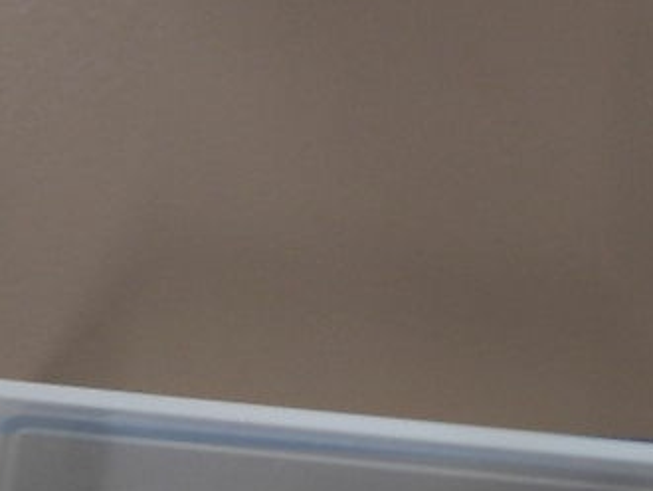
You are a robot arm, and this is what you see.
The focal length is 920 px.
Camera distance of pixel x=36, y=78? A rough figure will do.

The depth is 0.36 m.

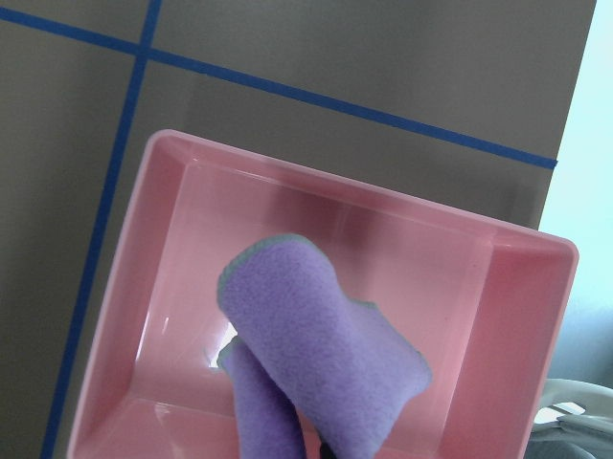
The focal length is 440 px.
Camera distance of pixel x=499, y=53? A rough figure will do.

The depth is 0.43 m.

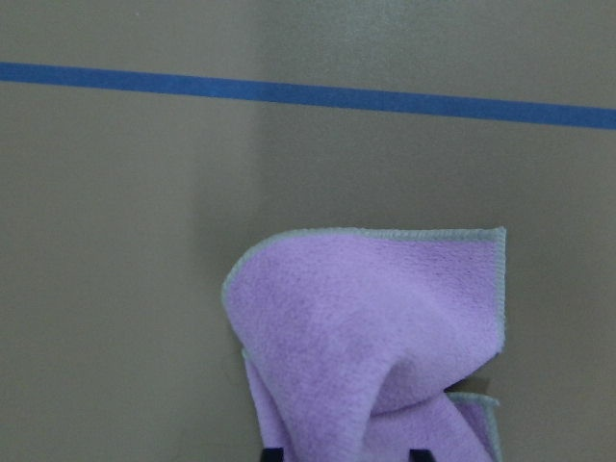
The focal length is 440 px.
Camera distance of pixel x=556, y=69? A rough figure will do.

The depth is 0.22 m.

